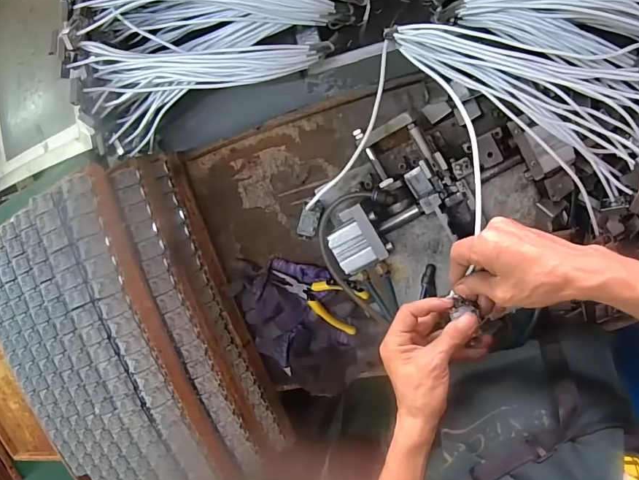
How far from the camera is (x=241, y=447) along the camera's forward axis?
575 millimetres

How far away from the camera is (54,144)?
75.2cm

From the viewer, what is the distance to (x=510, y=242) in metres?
0.34

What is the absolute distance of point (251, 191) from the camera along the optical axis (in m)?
0.64

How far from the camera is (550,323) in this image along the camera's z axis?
522 mm

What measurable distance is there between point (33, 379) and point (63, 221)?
279 mm

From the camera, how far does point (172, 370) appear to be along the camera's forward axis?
51.5 centimetres

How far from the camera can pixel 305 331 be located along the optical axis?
0.65 m

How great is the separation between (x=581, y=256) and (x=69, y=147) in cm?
80.5

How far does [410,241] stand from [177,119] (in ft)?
1.32

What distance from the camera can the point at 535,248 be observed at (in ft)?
1.08

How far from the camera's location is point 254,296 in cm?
64.0

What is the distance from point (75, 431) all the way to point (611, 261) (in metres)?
0.71

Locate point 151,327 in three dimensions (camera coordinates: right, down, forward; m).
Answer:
(-0.203, 0.100, 0.505)

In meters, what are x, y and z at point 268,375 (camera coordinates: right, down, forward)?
(-0.084, 0.214, 0.695)

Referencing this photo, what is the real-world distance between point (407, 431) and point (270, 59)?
0.44 meters

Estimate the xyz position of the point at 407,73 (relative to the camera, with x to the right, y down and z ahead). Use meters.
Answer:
(0.105, -0.210, 0.529)
